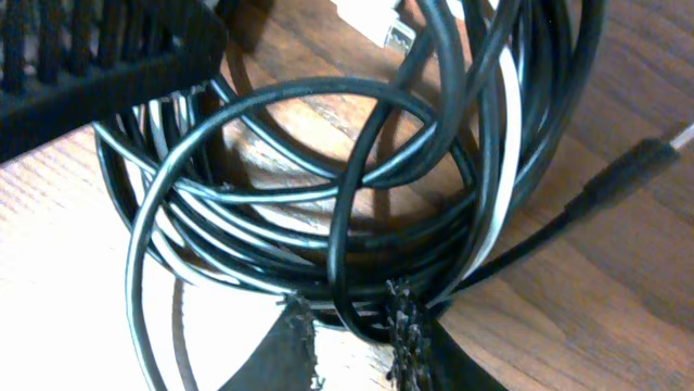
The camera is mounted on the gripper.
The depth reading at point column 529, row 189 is 9.2 cm.
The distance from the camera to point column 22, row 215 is 11.8 cm.
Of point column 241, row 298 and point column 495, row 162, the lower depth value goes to point column 495, row 162.
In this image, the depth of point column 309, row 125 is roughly 10.6 cm.
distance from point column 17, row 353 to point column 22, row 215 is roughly 4.9 cm
